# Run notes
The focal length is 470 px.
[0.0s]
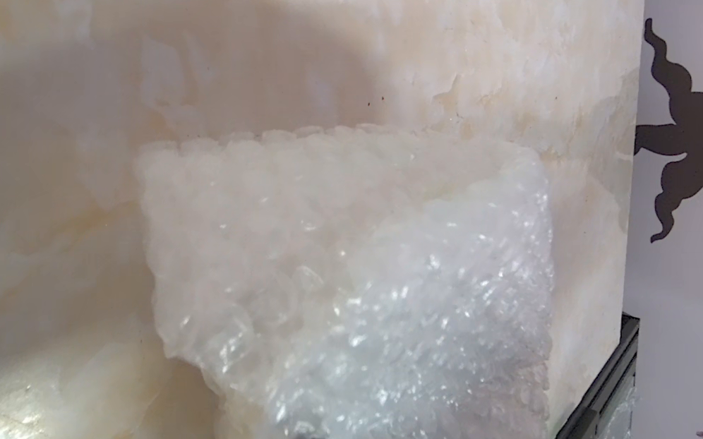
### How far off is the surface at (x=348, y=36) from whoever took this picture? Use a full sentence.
In camera coordinates, the surface at (x=348, y=36) has a depth of 7.1 inches.

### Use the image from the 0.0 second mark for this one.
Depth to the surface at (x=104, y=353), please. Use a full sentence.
The z-distance from the camera to the surface at (x=104, y=353) is 4.6 inches.

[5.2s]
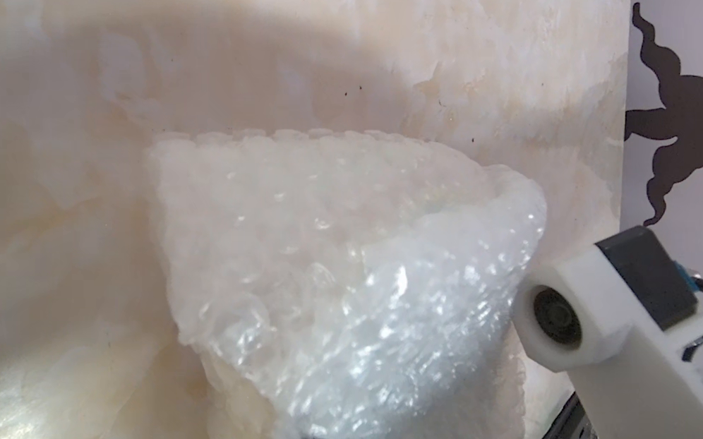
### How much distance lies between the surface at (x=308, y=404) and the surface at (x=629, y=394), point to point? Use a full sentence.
The straight-line distance between the surface at (x=308, y=404) and the surface at (x=629, y=394) is 4.6 inches.

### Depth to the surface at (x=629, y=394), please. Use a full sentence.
The z-distance from the camera to the surface at (x=629, y=394) is 6.4 inches.

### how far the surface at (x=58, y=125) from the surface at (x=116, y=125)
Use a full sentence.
Between the surface at (x=58, y=125) and the surface at (x=116, y=125), the distance is 0.6 inches.

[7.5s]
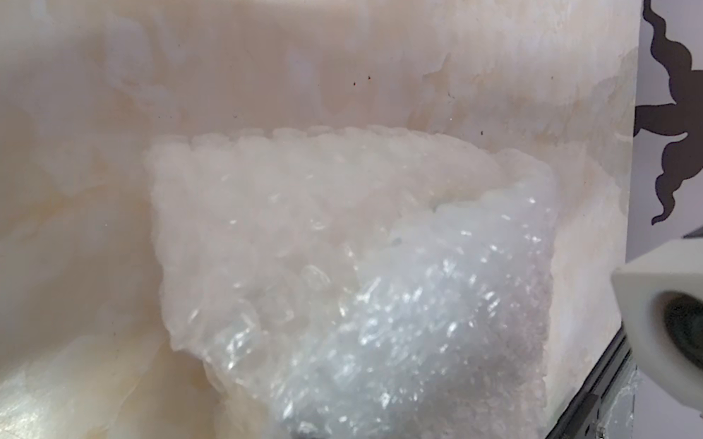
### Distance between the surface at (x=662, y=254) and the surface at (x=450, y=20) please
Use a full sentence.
The distance of the surface at (x=662, y=254) from the surface at (x=450, y=20) is about 6.2 inches.

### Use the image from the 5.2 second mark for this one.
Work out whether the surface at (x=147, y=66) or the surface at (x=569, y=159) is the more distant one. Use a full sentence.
Of the surface at (x=147, y=66) and the surface at (x=569, y=159), the more distant from the viewpoint is the surface at (x=569, y=159).

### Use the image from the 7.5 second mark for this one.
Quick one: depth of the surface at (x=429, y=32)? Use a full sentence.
In camera coordinates, the surface at (x=429, y=32) has a depth of 9.0 inches.

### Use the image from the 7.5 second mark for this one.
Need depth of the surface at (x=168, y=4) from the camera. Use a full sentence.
The camera is separated from the surface at (x=168, y=4) by 4.8 inches.

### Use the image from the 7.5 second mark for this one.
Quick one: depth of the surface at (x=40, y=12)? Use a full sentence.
The distance from the camera to the surface at (x=40, y=12) comes out to 3.8 inches.

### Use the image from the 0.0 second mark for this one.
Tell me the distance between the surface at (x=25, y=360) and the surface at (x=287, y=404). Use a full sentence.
Taking depth into account, the surface at (x=25, y=360) and the surface at (x=287, y=404) are 2.5 inches apart.

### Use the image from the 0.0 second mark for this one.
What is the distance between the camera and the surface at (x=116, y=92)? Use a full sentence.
Seen from the camera, the surface at (x=116, y=92) lies at a depth of 4.4 inches.

